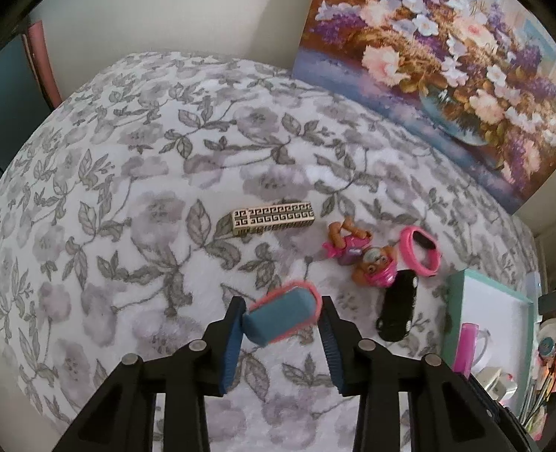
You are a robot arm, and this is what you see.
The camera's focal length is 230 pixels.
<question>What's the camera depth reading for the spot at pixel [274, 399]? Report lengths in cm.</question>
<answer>15.5 cm</answer>
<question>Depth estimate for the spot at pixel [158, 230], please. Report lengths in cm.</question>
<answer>20.8 cm</answer>
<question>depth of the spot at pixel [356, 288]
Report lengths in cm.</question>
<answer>21.1 cm</answer>
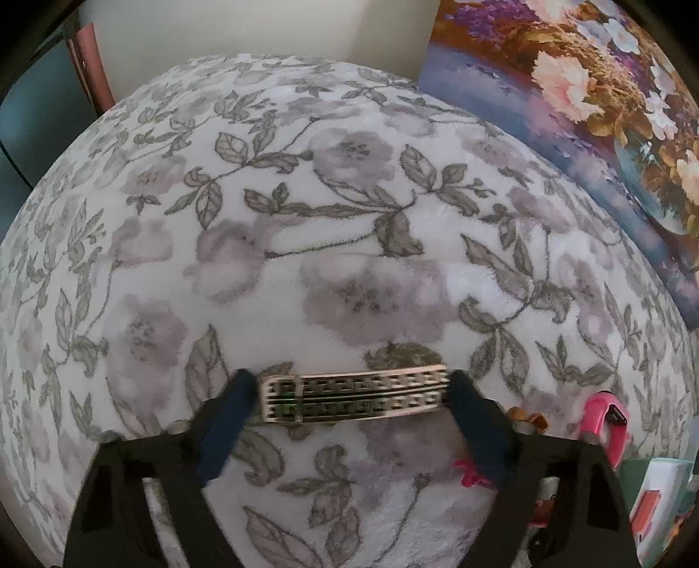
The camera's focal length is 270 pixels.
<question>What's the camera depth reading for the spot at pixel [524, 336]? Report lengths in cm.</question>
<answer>13.0 cm</answer>
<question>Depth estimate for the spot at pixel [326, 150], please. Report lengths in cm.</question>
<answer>17.5 cm</answer>
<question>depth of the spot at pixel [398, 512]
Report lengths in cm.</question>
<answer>9.5 cm</answer>
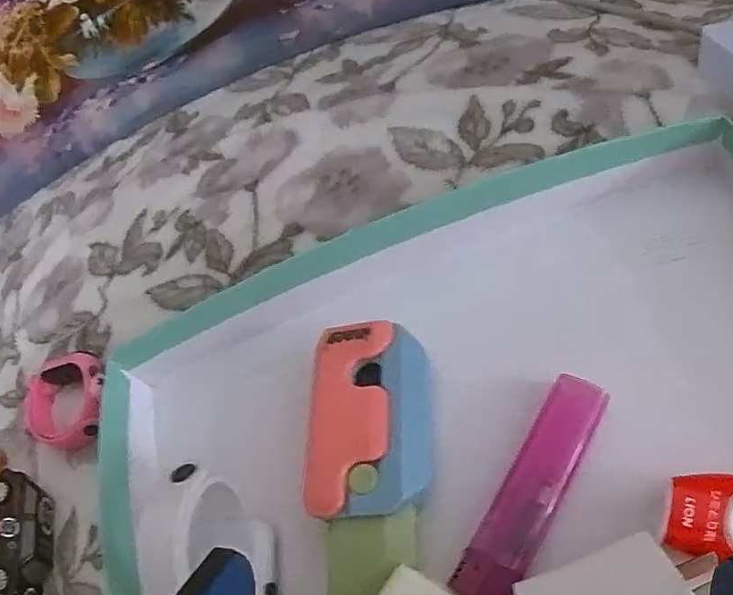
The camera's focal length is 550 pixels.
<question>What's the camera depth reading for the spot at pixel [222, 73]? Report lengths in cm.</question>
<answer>40.0 cm</answer>
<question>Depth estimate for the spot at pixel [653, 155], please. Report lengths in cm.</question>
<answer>20.3 cm</answer>
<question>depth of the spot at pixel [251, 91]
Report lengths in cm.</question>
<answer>38.3 cm</answer>
